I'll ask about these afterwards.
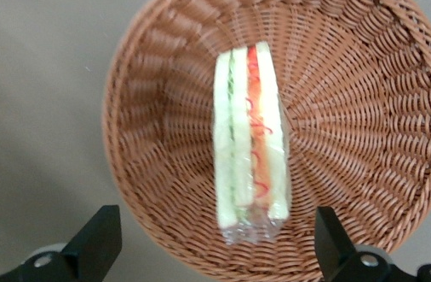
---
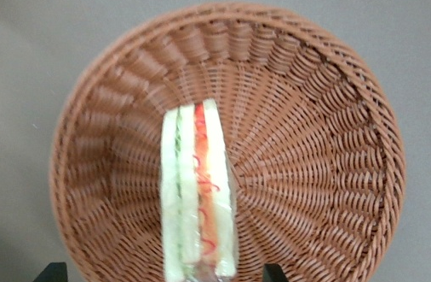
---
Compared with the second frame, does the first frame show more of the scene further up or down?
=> down
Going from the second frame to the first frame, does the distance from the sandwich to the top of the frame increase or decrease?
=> decrease
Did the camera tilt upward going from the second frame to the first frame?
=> no
